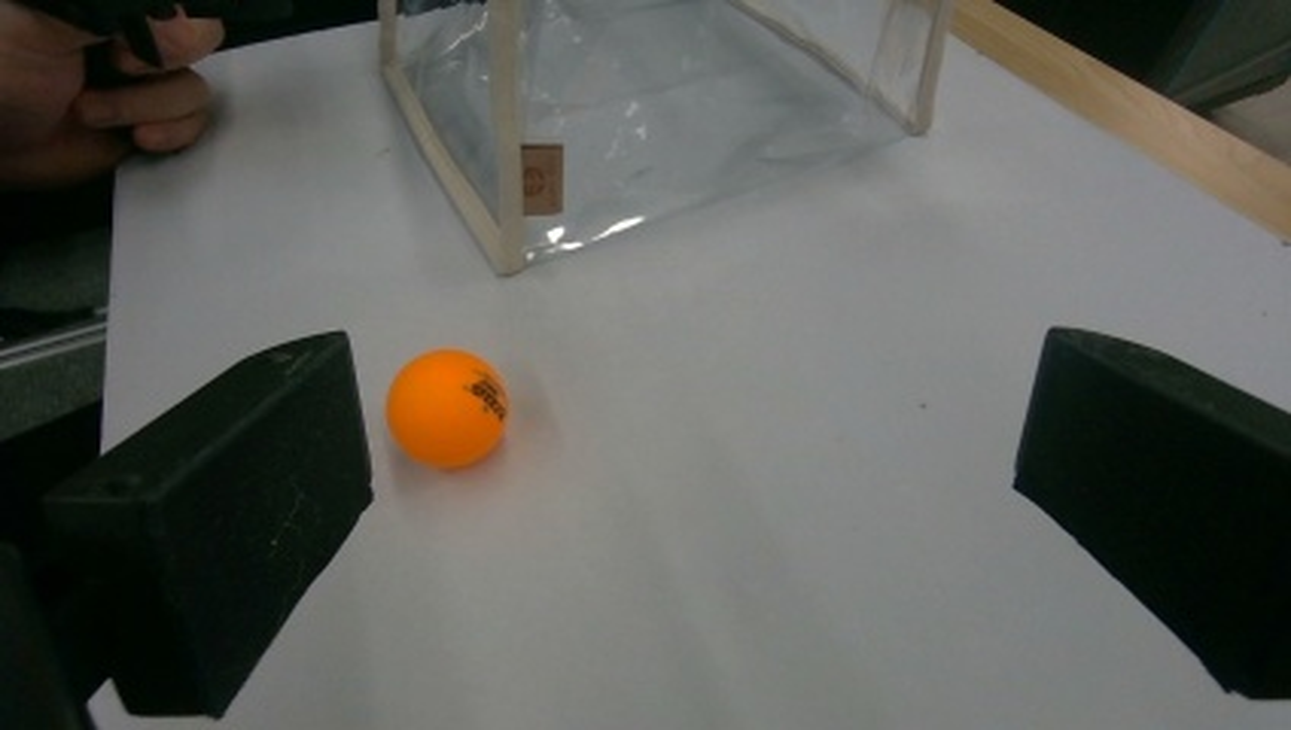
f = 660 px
[request] At what distance from the camera does the ball appear in inches?
[reply] 8.3
[request] At what distance from the camera does the bag appear in inches?
[reply] 10.1
[request] Tell me if the ball is wider than 2.4in. (Y/N)
[reply] N
[request] how far between the bag at (503, 150) and the ball at (449, 409)
Give it in inches.
[reply] 4.2
